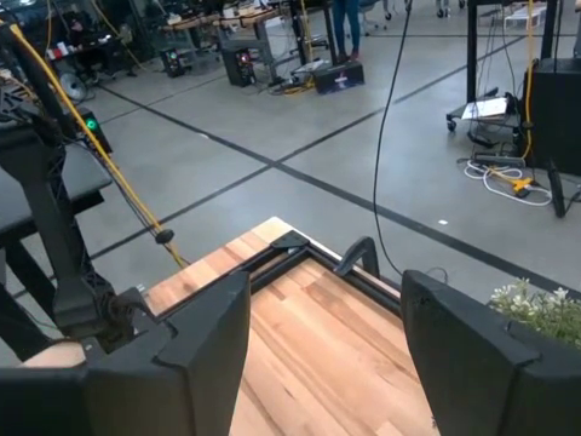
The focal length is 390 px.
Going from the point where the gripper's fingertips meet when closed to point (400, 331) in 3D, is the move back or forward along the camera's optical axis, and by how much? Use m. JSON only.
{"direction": "forward", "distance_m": 0.483}

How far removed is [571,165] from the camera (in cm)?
216.0

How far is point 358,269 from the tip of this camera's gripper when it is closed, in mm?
605

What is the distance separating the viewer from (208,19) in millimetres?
5696

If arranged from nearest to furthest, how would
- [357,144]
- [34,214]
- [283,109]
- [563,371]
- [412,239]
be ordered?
[563,371]
[34,214]
[412,239]
[357,144]
[283,109]

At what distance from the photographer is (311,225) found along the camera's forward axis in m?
2.406

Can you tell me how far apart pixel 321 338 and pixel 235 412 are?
0.542 feet

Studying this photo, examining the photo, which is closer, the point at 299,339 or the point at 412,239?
the point at 299,339

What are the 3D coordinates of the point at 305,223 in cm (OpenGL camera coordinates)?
(9.4, -3.4, -244.7)

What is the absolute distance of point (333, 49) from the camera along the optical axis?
473.5 cm

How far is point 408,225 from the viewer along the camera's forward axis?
2198mm

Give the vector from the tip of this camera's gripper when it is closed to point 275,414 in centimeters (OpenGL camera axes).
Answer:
(-3.1, -24.4, -41.3)

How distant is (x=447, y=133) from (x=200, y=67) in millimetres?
5042

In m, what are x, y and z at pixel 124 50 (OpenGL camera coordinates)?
(-2.701, 2.724, -6.361)

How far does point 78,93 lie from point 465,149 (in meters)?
5.710

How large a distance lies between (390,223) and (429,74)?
267.5cm

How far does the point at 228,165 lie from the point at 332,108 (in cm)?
132.0

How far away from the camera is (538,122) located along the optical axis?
2152 millimetres

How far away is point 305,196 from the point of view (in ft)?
8.892

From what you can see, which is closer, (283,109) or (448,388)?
(448,388)

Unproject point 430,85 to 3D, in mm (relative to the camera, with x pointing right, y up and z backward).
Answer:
(1404, 1331, -3936)

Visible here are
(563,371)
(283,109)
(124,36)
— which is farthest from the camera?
(124,36)

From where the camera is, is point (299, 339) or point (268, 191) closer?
point (299, 339)

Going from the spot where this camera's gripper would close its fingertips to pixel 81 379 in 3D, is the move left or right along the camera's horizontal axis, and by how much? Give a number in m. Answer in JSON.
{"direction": "left", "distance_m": 0.029}

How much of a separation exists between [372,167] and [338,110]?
1287 mm

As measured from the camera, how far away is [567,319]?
0.318 m

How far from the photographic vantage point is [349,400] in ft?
1.698
